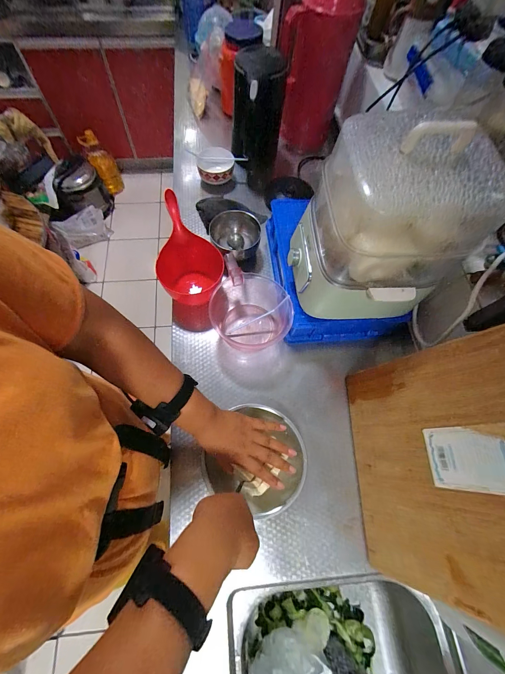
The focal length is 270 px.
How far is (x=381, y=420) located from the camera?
51.1 cm

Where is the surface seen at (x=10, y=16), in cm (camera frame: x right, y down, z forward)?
(-106.0, -139.3, 113.3)

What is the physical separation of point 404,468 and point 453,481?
0.072 m

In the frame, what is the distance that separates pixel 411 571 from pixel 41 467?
0.516m

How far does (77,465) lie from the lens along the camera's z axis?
0.773 feet

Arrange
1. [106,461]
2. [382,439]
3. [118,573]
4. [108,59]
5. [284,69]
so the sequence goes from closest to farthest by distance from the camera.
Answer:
[106,461]
[118,573]
[382,439]
[284,69]
[108,59]

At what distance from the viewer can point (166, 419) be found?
1.409ft

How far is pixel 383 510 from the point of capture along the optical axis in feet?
1.574

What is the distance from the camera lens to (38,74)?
131.3cm

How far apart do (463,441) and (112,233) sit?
1.945 m

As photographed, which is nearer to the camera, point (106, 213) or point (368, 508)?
point (368, 508)

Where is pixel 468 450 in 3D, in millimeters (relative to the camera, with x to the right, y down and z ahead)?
(283, 150, 383)

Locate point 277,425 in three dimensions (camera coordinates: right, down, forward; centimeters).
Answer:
(4.0, 15.5, 48.5)

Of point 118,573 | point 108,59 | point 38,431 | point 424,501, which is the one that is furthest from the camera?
point 108,59

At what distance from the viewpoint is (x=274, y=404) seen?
22.86 inches

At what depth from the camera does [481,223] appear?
35.6 cm

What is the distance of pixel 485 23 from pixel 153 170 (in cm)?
211.1

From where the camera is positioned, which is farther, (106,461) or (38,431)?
(106,461)

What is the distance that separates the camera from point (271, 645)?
0.542 m

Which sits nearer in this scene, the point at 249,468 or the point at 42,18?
the point at 249,468

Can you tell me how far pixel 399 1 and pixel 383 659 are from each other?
1.470m

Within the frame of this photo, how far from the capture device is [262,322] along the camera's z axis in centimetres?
65.2

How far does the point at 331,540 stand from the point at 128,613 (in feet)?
1.299
